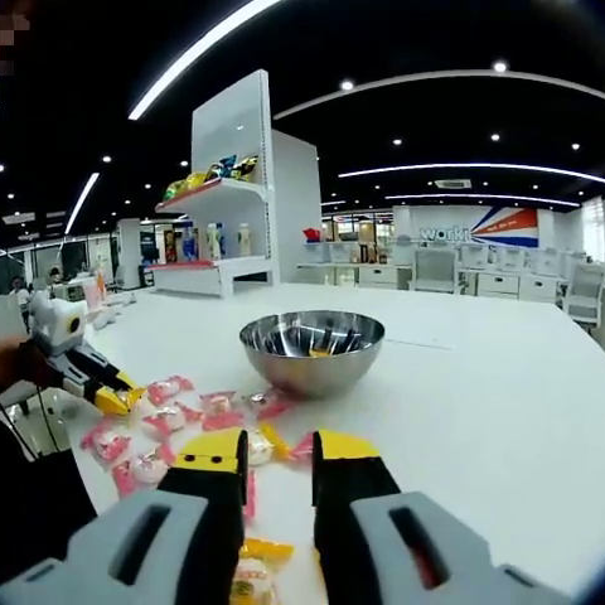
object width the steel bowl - 156 mm
